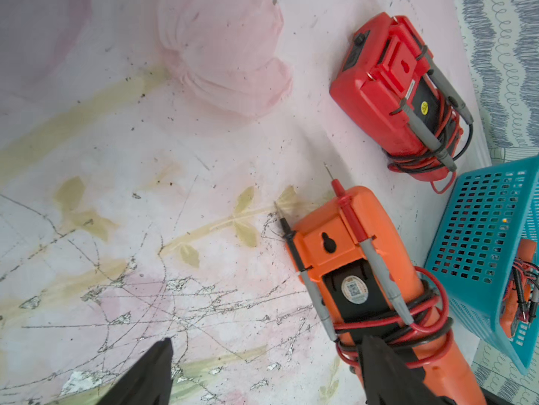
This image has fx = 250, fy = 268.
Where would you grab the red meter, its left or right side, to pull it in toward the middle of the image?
left
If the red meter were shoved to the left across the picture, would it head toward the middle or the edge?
the middle
